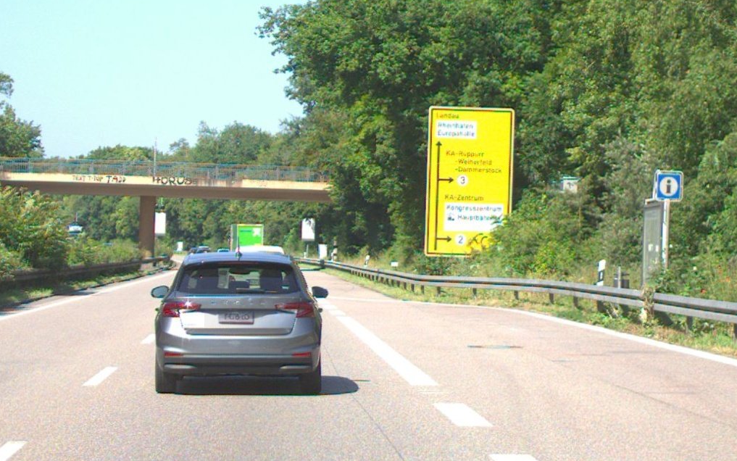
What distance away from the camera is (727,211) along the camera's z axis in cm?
5387

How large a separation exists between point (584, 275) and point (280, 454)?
45391 millimetres

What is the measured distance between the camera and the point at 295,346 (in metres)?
23.7

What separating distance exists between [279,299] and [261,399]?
3.89 feet

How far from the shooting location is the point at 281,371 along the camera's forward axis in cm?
2384

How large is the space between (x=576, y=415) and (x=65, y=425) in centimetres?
477

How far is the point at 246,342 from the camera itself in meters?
23.7

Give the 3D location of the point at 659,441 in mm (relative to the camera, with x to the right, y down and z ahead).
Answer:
(2273, 1634, 19411)

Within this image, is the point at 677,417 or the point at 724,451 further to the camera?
the point at 677,417

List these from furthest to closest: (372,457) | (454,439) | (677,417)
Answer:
1. (677,417)
2. (454,439)
3. (372,457)

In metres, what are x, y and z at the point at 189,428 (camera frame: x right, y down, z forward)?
(-1.50, 1.64, 20.71)

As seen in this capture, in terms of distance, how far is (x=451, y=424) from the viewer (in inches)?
833

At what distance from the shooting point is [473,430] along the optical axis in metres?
20.6

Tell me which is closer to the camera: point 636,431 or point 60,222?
point 636,431

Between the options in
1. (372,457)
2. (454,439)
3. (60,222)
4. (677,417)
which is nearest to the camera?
(372,457)

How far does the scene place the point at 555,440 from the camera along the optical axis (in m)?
19.5

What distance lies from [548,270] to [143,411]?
1960 inches

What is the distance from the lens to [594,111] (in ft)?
263

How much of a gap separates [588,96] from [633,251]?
1898 centimetres

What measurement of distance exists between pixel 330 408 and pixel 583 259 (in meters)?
46.6

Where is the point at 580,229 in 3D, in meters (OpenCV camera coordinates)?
(6.02, -0.03, 70.86)

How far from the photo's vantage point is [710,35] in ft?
184
